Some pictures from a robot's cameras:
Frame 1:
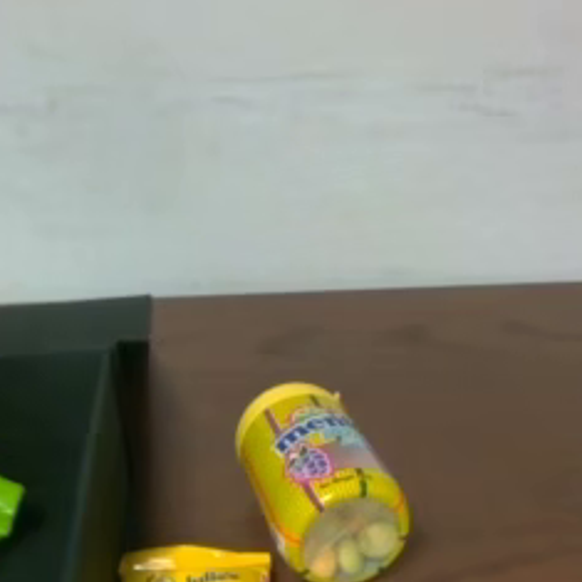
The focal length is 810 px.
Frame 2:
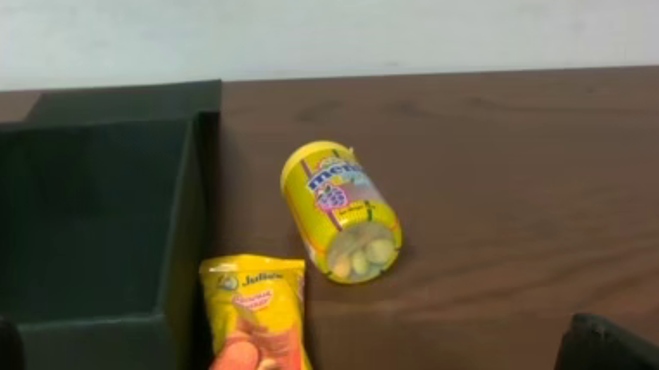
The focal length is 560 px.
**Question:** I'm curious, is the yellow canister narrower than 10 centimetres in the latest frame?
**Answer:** yes

